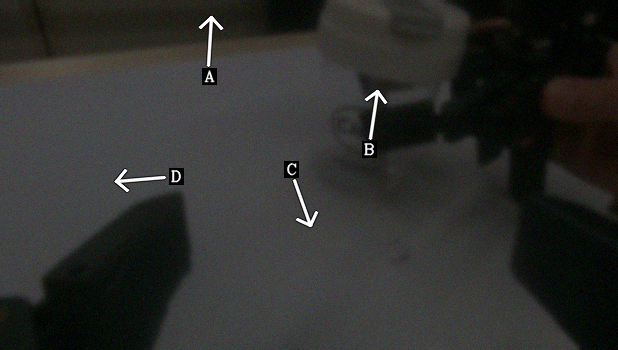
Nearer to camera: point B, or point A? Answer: point B
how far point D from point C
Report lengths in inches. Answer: 4.8
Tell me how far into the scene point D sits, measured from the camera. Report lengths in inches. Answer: 8.8
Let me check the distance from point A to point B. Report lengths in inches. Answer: 60.6
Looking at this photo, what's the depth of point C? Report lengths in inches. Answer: 8.5
